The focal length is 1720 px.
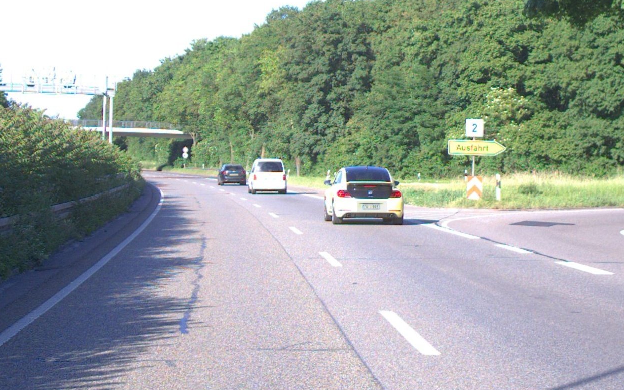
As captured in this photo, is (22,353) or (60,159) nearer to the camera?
(22,353)

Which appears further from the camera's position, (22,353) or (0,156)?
(0,156)

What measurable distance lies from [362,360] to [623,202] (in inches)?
1996

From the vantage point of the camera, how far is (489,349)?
1465 centimetres

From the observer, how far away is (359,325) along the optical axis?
1673 centimetres

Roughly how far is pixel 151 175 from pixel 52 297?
42128 millimetres

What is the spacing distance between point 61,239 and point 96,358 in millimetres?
13504

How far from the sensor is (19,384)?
1204 centimetres

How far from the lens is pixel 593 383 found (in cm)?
1241

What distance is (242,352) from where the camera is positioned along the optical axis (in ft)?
46.6

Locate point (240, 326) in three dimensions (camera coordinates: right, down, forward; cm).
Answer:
(-69, 125, 1658)

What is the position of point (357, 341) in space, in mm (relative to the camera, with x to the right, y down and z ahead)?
(400, 1290, 15260)

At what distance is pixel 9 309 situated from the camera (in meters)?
18.4

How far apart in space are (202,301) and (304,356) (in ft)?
18.5

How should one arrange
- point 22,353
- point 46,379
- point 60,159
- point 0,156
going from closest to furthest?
point 46,379, point 22,353, point 0,156, point 60,159

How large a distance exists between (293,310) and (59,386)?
672 centimetres

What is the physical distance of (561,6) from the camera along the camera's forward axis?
4719 centimetres

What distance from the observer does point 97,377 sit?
492 inches

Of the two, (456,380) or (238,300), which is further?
(238,300)

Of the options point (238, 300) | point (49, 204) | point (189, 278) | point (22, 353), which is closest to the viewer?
point (22, 353)

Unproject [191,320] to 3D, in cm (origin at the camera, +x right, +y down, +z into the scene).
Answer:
(-120, 124, 1708)

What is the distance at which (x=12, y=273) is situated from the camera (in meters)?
21.2

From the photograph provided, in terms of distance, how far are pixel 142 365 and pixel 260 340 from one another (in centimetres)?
210
